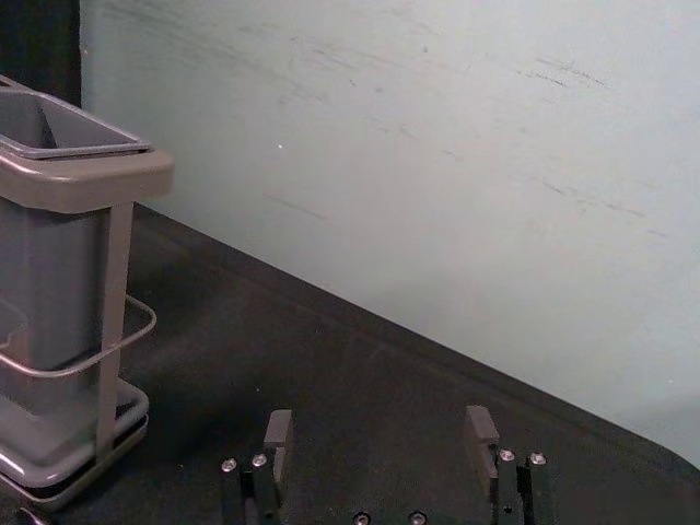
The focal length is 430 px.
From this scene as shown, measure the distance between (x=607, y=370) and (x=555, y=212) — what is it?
279 mm

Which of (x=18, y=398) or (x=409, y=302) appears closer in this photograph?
(x=18, y=398)

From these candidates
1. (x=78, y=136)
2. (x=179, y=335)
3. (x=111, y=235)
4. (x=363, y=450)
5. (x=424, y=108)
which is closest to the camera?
(x=111, y=235)

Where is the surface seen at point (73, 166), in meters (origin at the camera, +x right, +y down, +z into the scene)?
(-0.087, -0.031, 0.135)

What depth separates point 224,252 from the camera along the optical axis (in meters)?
0.448

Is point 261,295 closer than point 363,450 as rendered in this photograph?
No

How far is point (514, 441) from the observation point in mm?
335

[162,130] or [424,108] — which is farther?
[162,130]

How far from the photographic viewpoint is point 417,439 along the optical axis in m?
0.307

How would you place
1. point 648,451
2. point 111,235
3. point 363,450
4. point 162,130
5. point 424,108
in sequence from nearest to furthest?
point 111,235, point 363,450, point 648,451, point 424,108, point 162,130

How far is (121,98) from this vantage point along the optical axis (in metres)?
0.794

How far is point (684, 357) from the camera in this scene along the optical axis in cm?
64.5

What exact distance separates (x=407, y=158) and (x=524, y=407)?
1.378 feet

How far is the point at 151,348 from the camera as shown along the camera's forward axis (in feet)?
1.017

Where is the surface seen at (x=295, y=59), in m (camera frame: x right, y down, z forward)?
(-0.084, -0.320, 0.672)

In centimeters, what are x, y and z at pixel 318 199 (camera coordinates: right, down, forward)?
(-5.3, -11.0, 74.4)

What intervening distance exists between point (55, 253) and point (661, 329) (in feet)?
2.497

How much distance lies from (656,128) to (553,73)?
0.149 metres

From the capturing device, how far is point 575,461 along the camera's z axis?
0.338m

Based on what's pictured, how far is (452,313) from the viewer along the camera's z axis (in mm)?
741

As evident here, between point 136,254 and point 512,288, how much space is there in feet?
1.797

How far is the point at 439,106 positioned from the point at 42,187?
59.0 cm

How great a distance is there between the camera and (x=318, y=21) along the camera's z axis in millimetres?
641
